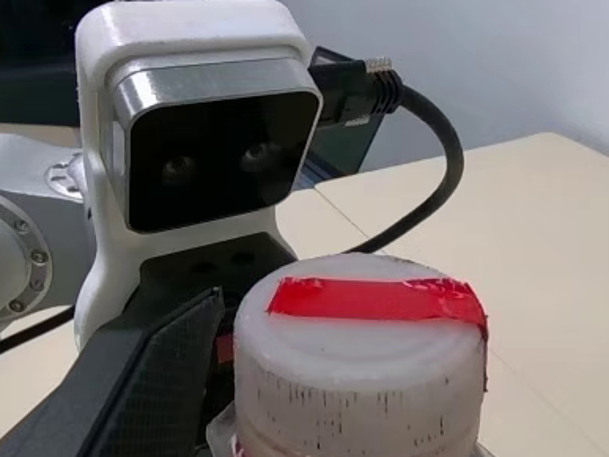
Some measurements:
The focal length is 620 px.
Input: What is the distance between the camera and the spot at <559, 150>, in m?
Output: About 0.767 meters.
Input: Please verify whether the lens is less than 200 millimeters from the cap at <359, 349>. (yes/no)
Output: Yes
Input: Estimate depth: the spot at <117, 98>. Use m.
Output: Around 0.117 meters.
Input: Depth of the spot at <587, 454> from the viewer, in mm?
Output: The depth is 347 millimeters.
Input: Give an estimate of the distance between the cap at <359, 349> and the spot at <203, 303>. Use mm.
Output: It comes to 25 millimeters.
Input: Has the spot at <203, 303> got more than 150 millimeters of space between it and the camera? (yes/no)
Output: No
